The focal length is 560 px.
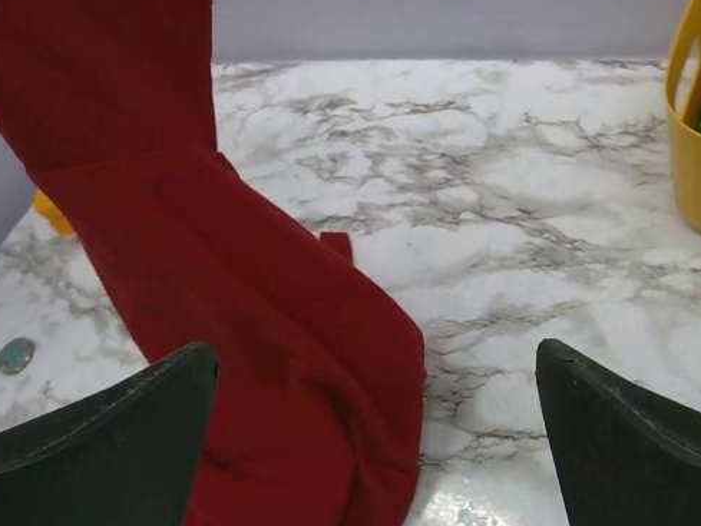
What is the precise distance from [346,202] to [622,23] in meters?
0.320

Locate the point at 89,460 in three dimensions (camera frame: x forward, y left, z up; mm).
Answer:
(90, 41, -31)

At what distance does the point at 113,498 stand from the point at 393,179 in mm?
499

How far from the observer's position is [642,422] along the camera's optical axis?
0.277 feet

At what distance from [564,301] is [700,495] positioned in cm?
38.5

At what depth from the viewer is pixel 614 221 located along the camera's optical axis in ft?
1.480

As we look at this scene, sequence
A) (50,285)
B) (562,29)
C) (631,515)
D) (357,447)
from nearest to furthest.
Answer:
(631,515), (357,447), (562,29), (50,285)

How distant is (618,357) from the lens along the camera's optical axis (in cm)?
39.0

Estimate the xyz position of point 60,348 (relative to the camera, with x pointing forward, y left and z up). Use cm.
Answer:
(62.9, 31.2, -9.3)

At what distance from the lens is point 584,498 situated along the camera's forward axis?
0.355 ft

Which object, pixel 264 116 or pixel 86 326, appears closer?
pixel 86 326

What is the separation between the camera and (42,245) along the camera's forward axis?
751 millimetres

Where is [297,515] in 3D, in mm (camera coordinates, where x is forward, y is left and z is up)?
(369, 35, -166)

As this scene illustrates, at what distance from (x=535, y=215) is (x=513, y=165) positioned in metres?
0.065

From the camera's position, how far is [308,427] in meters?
0.366

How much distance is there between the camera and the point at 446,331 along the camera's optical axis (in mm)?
457

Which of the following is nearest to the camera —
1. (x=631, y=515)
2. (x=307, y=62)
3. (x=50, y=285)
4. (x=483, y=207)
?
(x=631, y=515)

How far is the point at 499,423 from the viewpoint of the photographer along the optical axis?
1.308ft

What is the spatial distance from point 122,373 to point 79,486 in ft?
1.722

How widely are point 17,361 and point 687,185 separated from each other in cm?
68.0

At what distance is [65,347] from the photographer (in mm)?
628

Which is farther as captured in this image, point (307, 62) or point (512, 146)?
point (307, 62)

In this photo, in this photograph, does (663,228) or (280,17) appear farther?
(280,17)
